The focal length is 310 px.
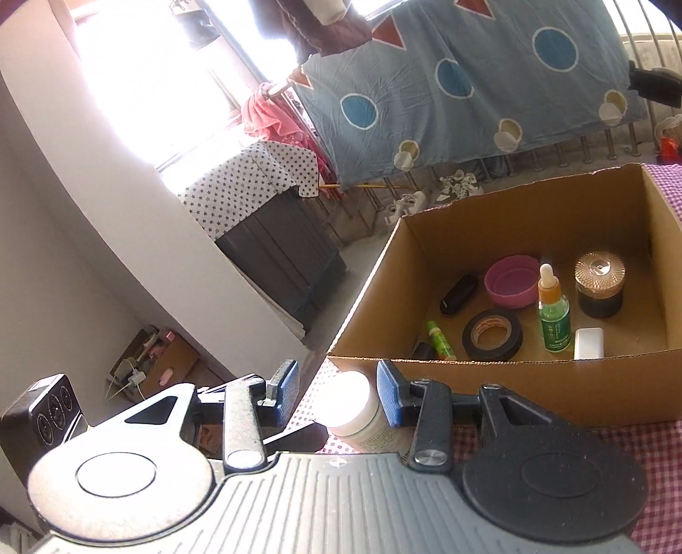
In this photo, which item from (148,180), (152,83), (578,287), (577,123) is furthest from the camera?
(152,83)

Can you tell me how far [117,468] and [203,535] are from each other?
0.080ft

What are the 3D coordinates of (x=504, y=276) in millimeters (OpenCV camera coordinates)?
(191, -16, 334)

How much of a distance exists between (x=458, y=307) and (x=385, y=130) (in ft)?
4.569

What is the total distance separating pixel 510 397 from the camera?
7.8 centimetres

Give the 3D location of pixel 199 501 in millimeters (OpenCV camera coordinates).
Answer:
(-24, 36, 41)

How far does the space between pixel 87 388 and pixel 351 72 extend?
1913mm

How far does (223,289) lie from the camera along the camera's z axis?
3.211ft

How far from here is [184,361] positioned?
0.955 metres

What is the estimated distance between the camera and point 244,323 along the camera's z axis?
102.4cm

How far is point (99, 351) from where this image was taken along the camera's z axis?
1088mm

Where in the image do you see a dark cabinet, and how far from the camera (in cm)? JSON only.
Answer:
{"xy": [281, 260], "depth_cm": 124.9}

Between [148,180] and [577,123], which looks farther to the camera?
[577,123]

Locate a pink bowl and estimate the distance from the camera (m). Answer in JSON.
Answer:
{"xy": [512, 281], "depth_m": 0.324}

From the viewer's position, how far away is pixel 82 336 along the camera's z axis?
1.040 metres

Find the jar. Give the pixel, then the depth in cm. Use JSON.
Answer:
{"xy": [354, 405], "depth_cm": 21.6}

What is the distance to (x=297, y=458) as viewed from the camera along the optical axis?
0.057m

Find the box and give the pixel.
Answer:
[512, 384]

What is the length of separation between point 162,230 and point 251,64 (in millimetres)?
1613

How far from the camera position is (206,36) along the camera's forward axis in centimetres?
114.3

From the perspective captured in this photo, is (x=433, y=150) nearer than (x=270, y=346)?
No
